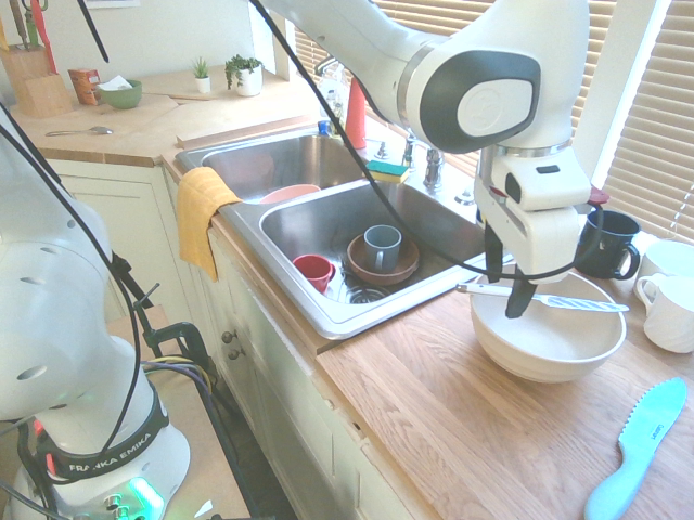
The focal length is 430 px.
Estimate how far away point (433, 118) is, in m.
0.355
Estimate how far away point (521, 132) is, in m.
0.400
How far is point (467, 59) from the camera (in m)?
0.335
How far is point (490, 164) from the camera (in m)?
0.439
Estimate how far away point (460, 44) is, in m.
0.344
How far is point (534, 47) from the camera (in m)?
0.354
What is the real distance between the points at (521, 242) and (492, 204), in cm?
8.5
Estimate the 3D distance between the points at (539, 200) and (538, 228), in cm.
2.6
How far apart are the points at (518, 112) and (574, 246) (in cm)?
13.9
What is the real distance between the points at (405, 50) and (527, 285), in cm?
28.2
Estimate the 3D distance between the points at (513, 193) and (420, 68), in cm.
14.7
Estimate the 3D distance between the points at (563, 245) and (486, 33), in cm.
20.1
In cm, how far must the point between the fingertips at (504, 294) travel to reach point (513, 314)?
4.8
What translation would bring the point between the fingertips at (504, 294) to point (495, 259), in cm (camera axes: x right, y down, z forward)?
-0.7, -4.6, 1.6
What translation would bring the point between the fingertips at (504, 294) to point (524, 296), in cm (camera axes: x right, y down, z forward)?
-0.2, -0.3, -6.6
